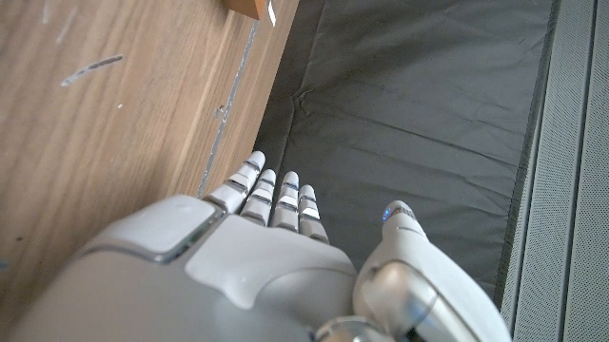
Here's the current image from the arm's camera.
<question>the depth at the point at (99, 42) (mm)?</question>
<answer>117 millimetres</answer>
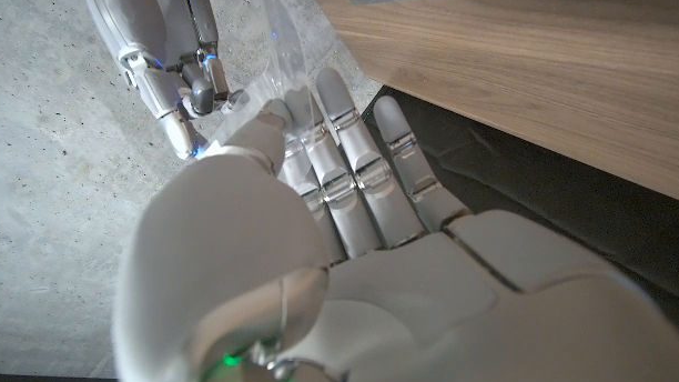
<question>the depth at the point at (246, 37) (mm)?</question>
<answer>672 millimetres</answer>
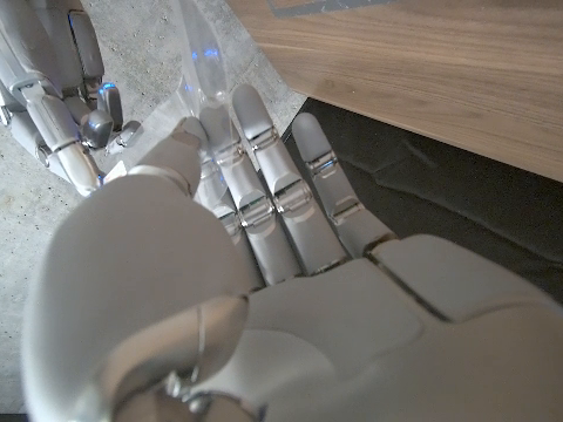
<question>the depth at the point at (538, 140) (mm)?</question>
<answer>329 millimetres</answer>
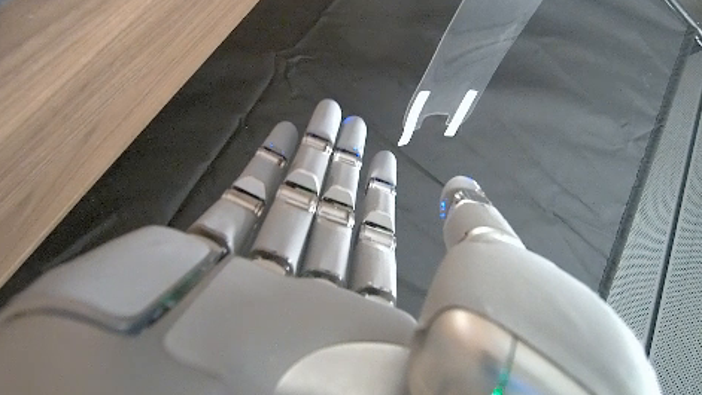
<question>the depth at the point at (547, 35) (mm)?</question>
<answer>729 millimetres</answer>
